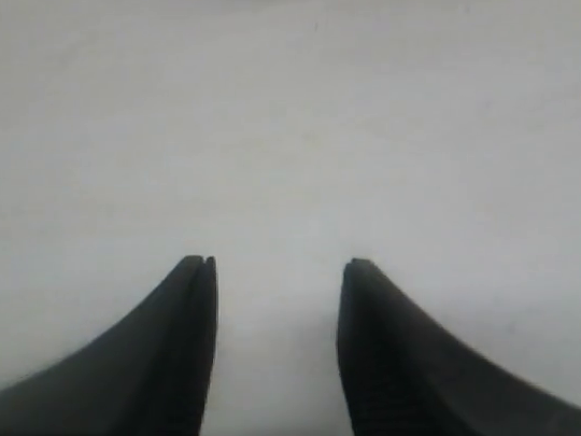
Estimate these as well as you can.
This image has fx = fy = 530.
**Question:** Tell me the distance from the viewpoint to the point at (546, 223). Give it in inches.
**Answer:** around 8 in

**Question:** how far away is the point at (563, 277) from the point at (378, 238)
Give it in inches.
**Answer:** around 3 in

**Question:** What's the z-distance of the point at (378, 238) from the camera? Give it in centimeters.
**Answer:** around 21 cm

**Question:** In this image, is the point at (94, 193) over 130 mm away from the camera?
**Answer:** yes

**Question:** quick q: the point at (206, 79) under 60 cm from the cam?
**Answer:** yes

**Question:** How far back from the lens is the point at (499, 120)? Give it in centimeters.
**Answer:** around 21 cm

